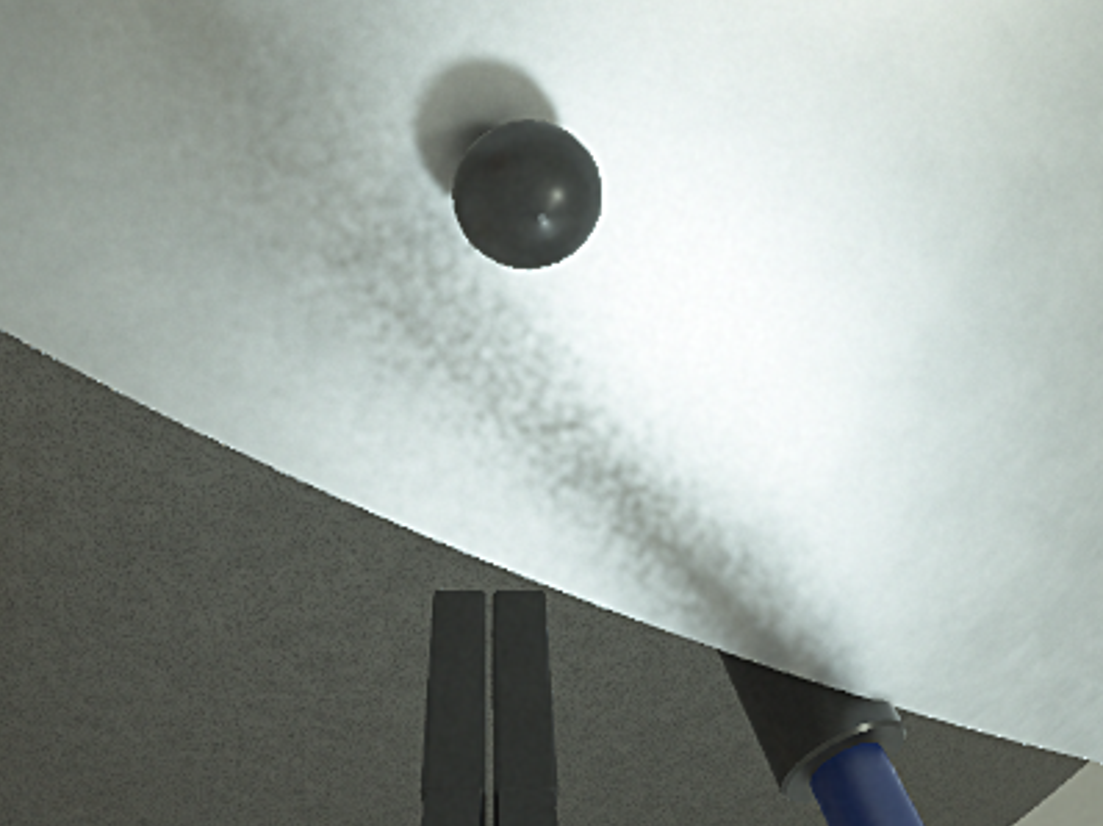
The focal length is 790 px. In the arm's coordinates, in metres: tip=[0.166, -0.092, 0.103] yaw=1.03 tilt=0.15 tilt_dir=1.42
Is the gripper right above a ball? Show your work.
Ball: at (527, 195)
Spot straight below the gripper: (430, 288)
Offset right in the picture ≈ 0.024 m
Offset up in the picture ≈ 0.042 m
Picture right, in the arm's axes = (cos(yaw), sin(yaw)) = (cos(1.03), sin(1.03)) = (0.515, 0.857)
Picture up, in the arm's axes = (-sin(yaw), cos(yaw)) = (-0.857, 0.515)
Move = offset right × picture right + offset up × picture up = 0.024 × (0.515, 0.857) + 0.042 × (-0.857, 0.515) = (-0.024, 0.042) m
Target = tip + move = (0.166, -0.092) + (-0.024, 0.042) = (0.142, -0.050) m
Distance to move = √((-0.024)² + 0.042²) = 0.048 m
Lined up (within 0.02 m)? 0.048 ≥ 0.02, so no
